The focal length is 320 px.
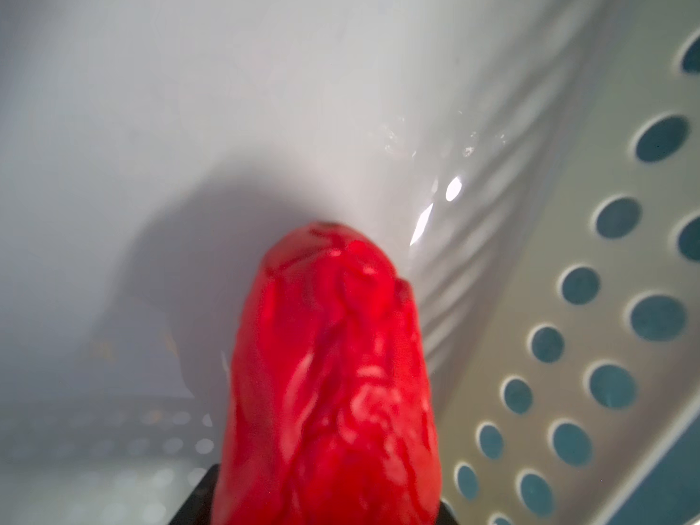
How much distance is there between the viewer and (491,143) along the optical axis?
3.25 inches

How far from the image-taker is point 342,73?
0.223 ft

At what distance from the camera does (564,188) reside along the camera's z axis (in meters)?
0.09

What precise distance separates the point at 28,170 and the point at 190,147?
3.1cm

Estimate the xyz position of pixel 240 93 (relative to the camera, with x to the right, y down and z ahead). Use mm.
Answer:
(-22, -31, 63)

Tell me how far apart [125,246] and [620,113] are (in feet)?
0.37

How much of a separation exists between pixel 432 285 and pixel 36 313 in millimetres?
99

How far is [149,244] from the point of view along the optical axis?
0.07m

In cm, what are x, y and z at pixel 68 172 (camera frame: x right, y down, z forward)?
(-5.6, -1.7, 5.8)

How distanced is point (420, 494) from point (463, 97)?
0.08 m

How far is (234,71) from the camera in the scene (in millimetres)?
62

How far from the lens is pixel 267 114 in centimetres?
6.6

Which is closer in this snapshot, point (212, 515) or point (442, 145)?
point (212, 515)

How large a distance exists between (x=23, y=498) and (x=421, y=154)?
14.4 cm

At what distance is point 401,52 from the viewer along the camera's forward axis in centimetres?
7.0

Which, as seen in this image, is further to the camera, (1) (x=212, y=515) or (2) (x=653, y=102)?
(2) (x=653, y=102)

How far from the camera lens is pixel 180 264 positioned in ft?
0.23

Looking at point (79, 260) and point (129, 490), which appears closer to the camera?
point (79, 260)

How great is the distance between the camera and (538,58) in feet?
0.26

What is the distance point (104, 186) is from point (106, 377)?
0.05 m

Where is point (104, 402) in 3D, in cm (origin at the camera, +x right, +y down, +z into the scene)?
(-6.7, 3.6, 7.7)
